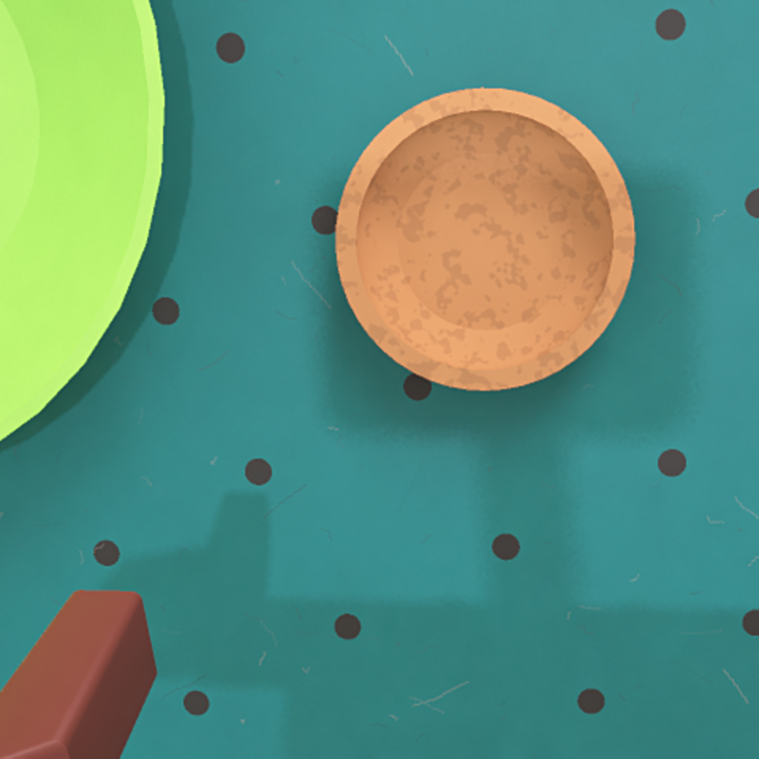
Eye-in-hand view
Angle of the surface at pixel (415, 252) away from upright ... 90°
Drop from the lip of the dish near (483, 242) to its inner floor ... 0.8 centimeters
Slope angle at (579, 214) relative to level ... 32°
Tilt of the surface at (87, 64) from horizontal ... 35°
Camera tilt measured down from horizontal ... 79°
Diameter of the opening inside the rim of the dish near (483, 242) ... 5.4 centimeters
